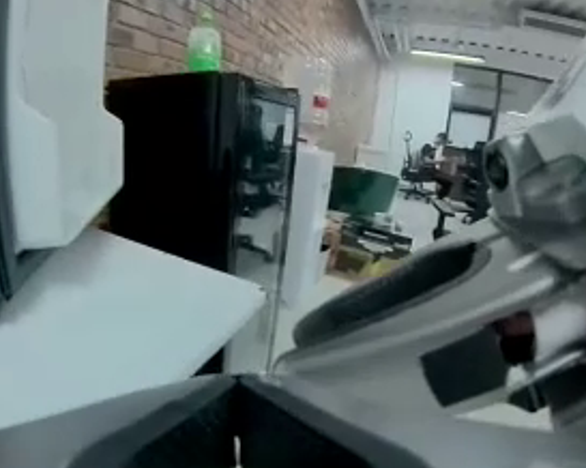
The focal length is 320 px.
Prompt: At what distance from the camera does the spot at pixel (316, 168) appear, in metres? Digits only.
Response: 1.55

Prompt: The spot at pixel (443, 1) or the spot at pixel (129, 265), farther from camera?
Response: spot at pixel (443, 1)

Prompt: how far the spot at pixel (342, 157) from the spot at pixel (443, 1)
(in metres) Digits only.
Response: 2.48

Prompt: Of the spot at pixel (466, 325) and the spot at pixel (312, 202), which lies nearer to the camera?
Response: spot at pixel (466, 325)

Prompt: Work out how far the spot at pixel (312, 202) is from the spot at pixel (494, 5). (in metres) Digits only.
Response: 4.07

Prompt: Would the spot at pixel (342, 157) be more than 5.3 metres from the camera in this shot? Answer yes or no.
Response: No.

